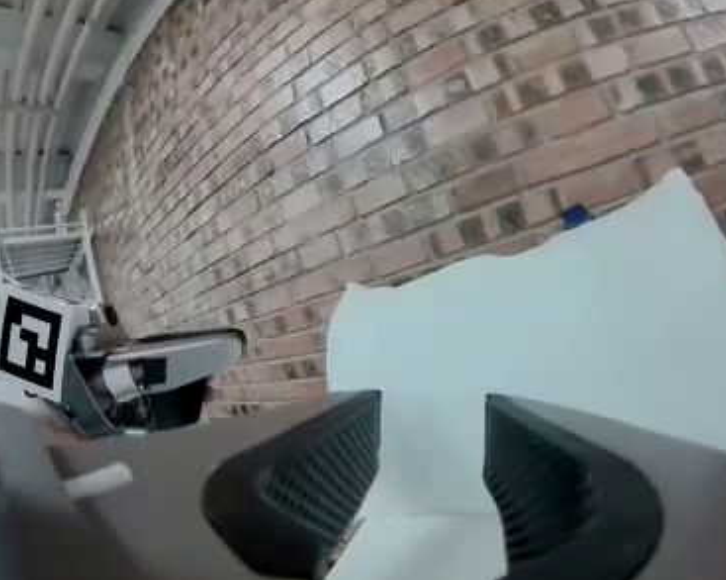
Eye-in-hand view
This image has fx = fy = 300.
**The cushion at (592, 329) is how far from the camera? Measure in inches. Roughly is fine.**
I'd say 11 in.

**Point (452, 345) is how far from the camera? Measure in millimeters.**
380 mm or so.

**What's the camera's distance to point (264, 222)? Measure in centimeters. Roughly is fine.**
Point (264, 222) sits about 71 cm away.

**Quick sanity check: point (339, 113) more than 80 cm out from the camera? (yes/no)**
no

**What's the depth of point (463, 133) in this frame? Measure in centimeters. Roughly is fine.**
Somewhere near 43 cm.

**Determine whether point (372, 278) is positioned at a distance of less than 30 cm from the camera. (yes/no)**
no

